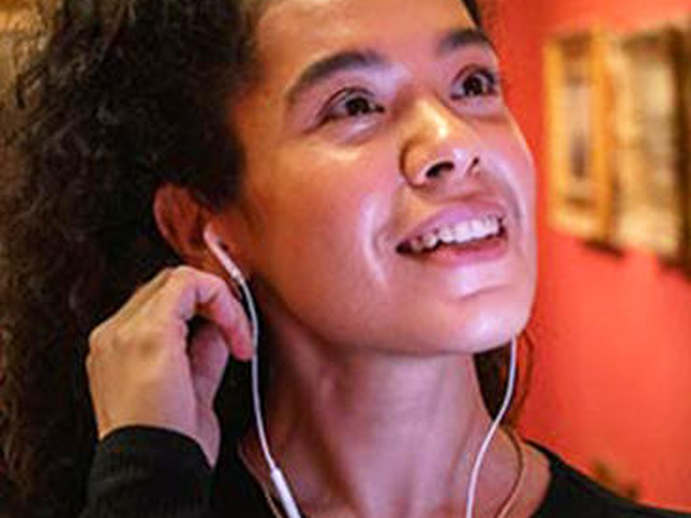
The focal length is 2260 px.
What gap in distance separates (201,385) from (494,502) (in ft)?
0.82

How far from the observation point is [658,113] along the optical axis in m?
5.32

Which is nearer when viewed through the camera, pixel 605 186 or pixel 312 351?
pixel 312 351

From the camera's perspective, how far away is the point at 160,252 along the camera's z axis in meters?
1.83

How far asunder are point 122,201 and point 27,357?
168mm

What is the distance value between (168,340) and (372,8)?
0.97 feet

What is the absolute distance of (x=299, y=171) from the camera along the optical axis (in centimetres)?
164

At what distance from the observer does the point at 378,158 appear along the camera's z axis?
5.33 ft

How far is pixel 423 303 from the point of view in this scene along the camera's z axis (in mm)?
1618

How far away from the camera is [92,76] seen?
1.82m

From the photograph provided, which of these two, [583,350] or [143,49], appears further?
[583,350]

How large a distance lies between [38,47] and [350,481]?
1.63ft

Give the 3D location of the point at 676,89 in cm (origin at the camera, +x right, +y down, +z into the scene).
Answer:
(74, -38, 512)

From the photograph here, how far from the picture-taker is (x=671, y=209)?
17.2 feet

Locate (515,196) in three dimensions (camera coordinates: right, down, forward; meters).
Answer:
(0.12, -0.05, 1.63)

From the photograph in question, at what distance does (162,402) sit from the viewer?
1.57 meters

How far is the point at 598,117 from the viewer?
237 inches

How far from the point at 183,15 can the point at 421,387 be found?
0.34 m

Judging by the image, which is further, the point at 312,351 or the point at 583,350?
the point at 583,350

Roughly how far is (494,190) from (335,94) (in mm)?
138

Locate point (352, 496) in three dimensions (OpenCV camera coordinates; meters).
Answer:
(0.00, 0.18, 1.74)
